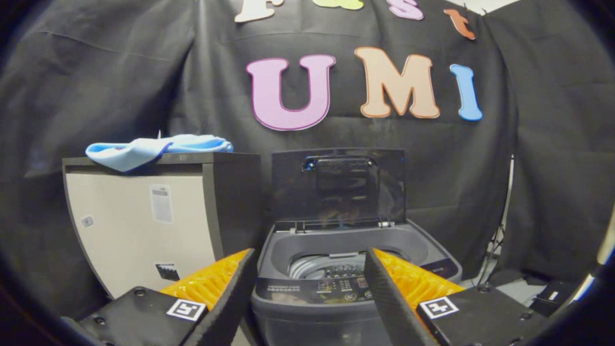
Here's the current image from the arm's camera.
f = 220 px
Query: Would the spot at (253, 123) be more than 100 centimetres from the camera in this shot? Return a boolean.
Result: false
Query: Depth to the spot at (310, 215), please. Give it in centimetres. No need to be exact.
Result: 56 centimetres
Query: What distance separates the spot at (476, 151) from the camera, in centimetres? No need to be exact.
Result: 74 centimetres
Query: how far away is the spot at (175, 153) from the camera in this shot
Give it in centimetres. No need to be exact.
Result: 25 centimetres
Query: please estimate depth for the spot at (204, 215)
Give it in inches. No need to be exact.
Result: 10 inches
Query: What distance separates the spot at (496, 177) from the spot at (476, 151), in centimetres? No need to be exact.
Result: 21 centimetres
